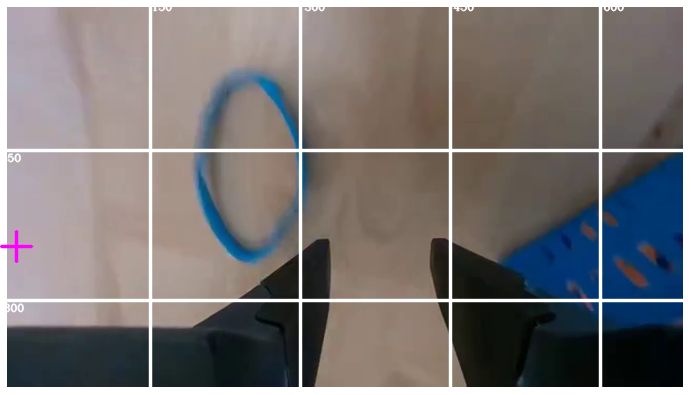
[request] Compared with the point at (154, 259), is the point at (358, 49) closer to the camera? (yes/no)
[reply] yes
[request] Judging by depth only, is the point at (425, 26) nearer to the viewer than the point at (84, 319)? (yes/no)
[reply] yes
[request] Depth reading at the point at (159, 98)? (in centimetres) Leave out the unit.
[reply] 11.5
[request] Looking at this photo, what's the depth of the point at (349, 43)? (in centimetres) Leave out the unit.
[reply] 10.3
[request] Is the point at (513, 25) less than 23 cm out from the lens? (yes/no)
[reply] yes
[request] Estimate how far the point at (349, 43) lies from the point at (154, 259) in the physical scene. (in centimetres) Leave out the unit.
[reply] 12.2
